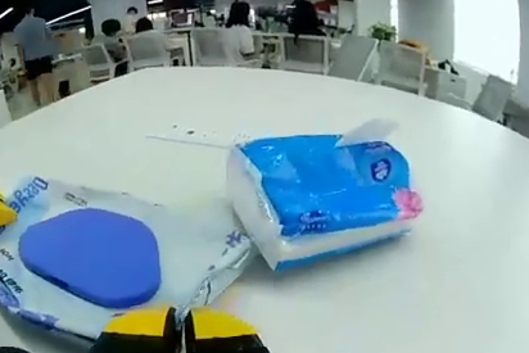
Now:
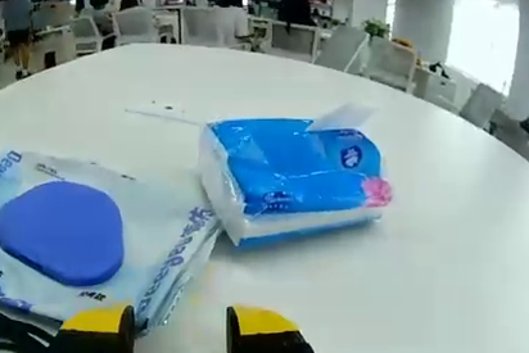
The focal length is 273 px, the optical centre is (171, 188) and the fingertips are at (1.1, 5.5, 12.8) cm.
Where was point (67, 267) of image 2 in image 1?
[102, 290]
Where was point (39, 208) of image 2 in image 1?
[68, 234]
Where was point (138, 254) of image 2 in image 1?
[175, 279]
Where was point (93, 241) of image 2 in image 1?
[128, 266]
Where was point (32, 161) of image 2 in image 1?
[60, 189]
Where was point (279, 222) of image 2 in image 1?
[316, 242]
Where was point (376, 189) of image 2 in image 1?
[406, 201]
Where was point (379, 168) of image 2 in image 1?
[408, 179]
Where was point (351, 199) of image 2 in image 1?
[383, 213]
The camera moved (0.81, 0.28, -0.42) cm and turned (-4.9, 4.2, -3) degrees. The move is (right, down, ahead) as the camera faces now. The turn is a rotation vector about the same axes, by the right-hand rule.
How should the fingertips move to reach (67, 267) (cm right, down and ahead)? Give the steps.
Match in image 1: (102, 290)
Lens distortion: too large to triangulate
Depth ≈ 15.3 cm
Right of the camera ≈ -6.4 cm
Down from the camera ≈ 4.8 cm
From the fingertips = (right, down, depth) − fingertips = (-6.4, 4.8, 15.3) − (1.1, 5.5, 12.8) = (-7.5, -0.7, 2.5) cm
Between the fingers? no
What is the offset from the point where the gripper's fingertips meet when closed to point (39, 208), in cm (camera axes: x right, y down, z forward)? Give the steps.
Match in image 1: (68, 234)
Lens distortion: too large to triangulate
Depth ≈ 19.1 cm
Right of the camera ≈ -10.1 cm
Down from the camera ≈ 1.5 cm
From the fingertips = (right, down, depth) − fingertips = (-10.1, 1.5, 19.1) − (1.1, 5.5, 12.8) = (-11.2, -4.0, 6.3) cm
Between the fingers? no
